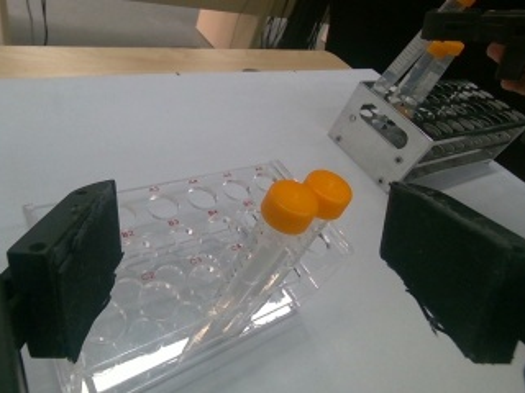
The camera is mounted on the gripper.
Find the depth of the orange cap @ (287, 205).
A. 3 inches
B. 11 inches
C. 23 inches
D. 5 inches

D. 5 inches

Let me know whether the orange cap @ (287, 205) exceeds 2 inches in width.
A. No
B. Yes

A. No

